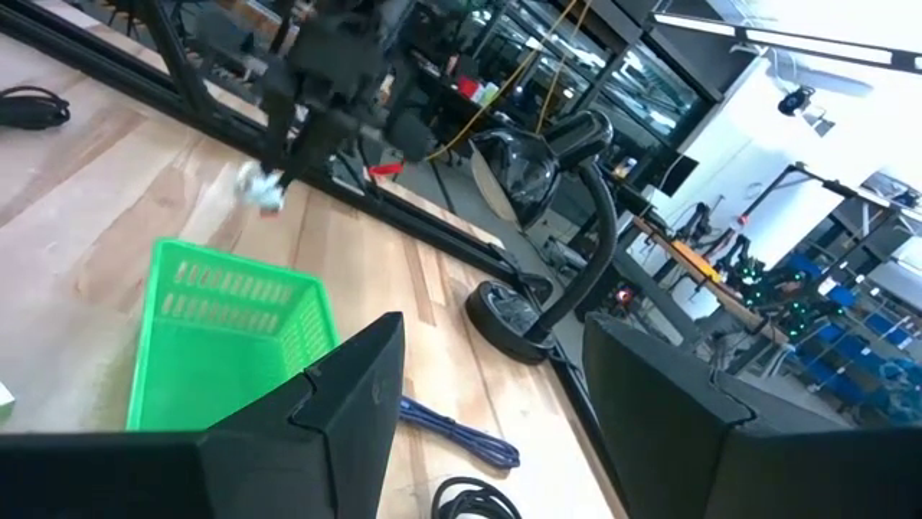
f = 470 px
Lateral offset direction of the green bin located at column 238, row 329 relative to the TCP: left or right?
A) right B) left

B) left

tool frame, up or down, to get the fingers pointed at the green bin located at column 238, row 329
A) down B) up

A) down

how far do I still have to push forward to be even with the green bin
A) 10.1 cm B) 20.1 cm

B) 20.1 cm

